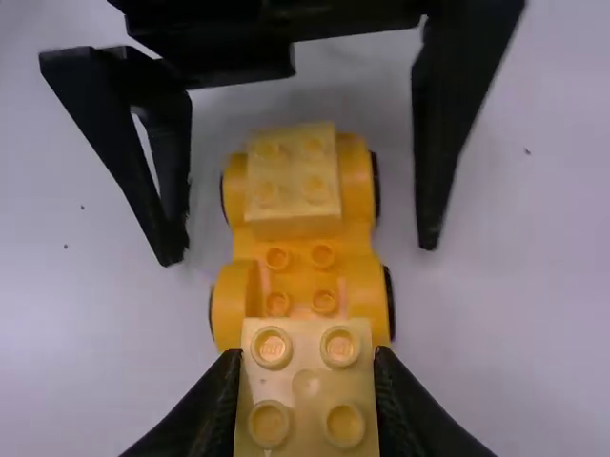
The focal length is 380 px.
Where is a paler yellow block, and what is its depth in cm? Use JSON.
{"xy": [306, 405], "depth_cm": 8.4}
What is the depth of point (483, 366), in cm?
13.0
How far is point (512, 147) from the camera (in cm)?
16.4
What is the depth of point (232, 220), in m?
0.139
